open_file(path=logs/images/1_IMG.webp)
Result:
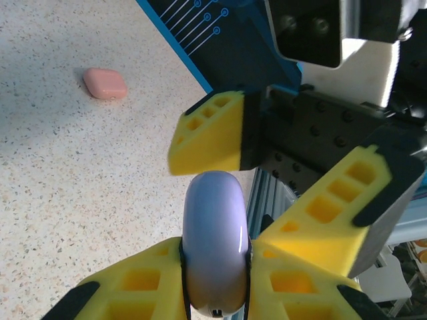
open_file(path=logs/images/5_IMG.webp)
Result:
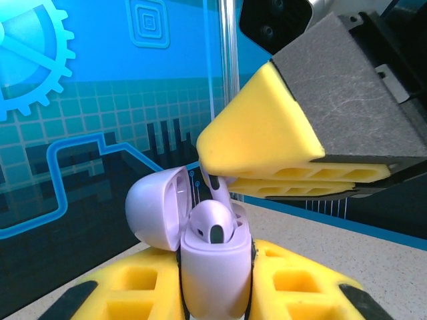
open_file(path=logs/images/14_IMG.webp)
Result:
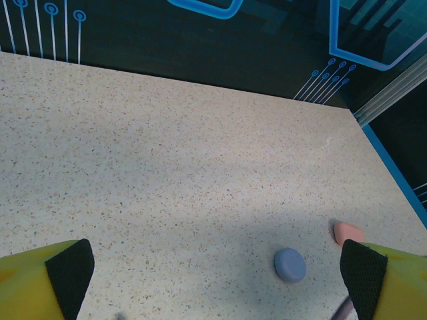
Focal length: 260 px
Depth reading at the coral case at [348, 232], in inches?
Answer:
I'd say 18.1 inches.
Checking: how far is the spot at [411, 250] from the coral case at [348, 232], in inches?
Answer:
They're about 7.9 inches apart.
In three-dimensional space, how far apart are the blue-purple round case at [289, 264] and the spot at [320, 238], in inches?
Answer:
Around 4.3 inches, point to point.
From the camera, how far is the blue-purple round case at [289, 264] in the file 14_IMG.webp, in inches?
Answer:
14.9 inches.
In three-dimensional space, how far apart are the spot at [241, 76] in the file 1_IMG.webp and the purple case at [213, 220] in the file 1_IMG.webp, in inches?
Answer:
~24.8 inches
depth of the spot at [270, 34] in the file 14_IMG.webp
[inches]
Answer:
Around 19.7 inches.
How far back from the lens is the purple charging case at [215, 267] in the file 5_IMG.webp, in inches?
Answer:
It's about 2.7 inches away.
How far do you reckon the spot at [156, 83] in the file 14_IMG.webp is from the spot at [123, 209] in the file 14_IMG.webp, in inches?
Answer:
I get 10.5 inches.
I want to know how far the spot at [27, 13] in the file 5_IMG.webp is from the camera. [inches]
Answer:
17.5 inches.
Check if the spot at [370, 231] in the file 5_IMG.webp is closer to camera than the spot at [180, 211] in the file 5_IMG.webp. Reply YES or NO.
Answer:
NO
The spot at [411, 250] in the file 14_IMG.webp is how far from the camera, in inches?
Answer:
Approximately 21.1 inches.
